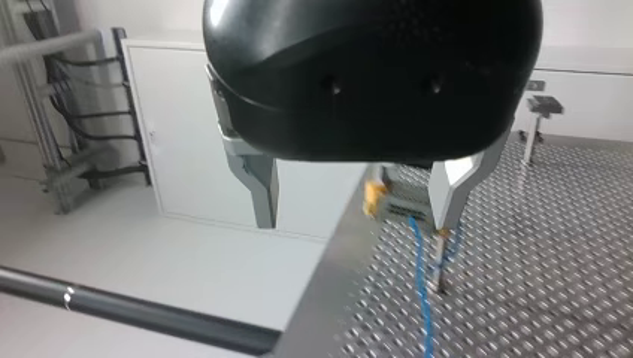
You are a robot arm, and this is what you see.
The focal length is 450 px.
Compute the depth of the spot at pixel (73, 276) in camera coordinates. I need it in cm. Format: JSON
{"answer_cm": 159.7}
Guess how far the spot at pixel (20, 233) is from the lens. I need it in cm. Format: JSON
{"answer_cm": 184.1}
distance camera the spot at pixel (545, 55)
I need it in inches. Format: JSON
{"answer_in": 50.7}
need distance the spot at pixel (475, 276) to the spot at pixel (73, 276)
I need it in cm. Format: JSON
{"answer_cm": 152.5}
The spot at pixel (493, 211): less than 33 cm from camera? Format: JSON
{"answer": false}
